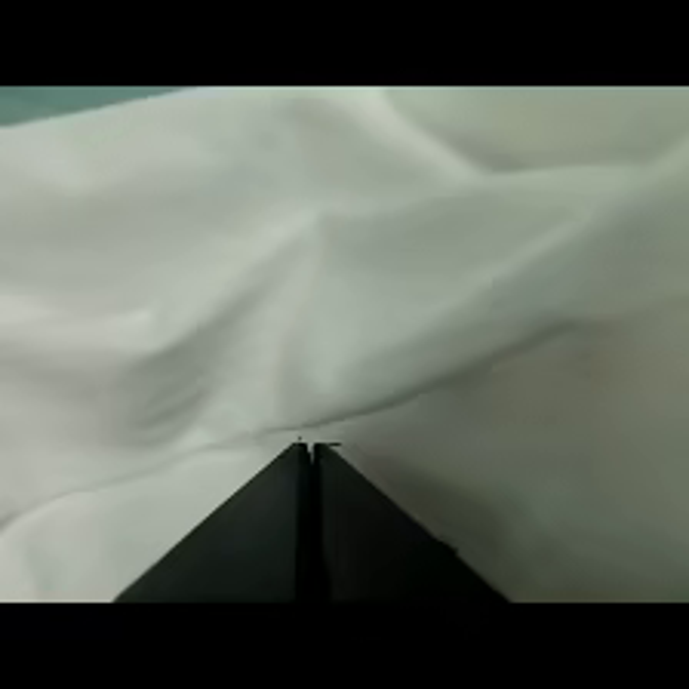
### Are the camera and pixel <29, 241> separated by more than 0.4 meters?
no

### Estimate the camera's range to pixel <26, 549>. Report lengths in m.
0.18 meters

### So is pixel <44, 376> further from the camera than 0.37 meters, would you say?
no

